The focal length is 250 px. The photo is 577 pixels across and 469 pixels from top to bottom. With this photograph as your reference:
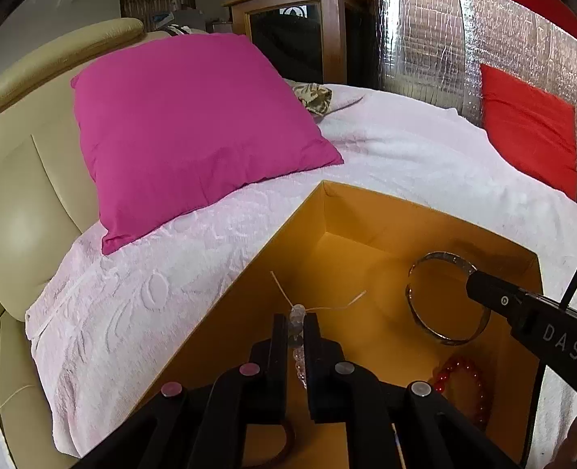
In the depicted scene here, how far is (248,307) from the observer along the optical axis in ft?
0.532

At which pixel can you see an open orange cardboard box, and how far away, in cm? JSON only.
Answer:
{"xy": [377, 222], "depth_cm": 20.5}

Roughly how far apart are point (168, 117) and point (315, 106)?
282mm

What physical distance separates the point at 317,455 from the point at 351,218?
0.190 metres

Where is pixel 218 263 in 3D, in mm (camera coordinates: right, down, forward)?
(-71, 29, 243)

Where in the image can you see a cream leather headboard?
[20, 205]

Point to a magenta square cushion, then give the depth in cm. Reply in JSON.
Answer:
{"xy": [186, 128], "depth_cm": 27.8}

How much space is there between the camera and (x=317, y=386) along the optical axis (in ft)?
0.232

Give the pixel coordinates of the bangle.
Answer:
(446, 299)

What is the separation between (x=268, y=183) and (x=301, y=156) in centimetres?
6.6

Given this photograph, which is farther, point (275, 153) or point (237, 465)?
point (275, 153)

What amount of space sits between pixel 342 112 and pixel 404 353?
0.461 meters

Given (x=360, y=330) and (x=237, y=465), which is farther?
(x=360, y=330)

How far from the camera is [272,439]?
0.116m

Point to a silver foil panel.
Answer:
[425,43]

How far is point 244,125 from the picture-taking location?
1.032ft

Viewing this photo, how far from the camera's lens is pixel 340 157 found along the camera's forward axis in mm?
405

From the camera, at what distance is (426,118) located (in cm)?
42.7

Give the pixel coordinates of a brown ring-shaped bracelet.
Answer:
[281, 455]

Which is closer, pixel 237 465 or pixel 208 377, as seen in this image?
pixel 237 465

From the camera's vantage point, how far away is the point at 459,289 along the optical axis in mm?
178

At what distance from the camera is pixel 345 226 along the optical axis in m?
0.229

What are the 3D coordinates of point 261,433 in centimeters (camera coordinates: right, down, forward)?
(-1.8, 12.5, 12.0)
